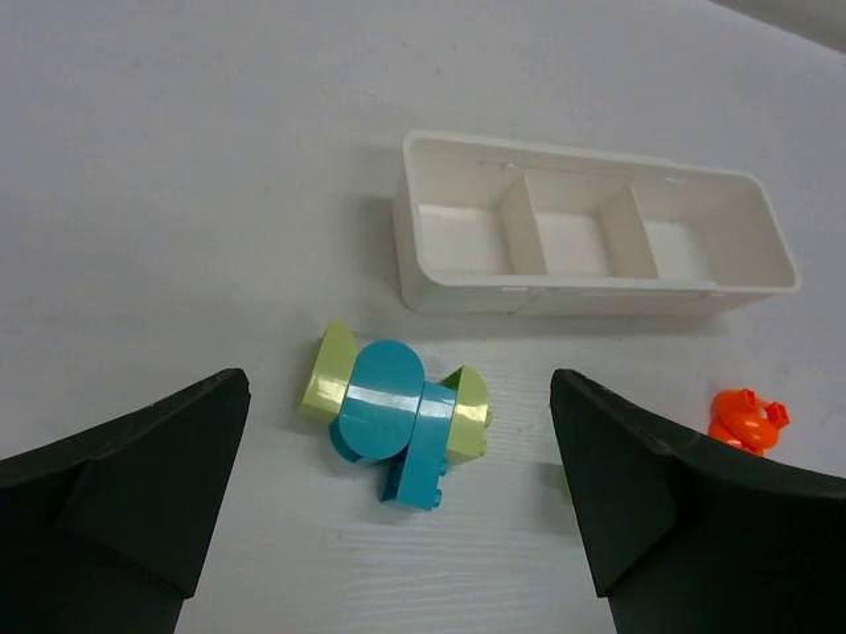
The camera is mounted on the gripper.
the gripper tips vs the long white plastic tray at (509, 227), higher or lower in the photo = lower
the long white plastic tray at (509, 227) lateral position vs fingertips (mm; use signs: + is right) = +63
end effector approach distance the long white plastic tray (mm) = 191
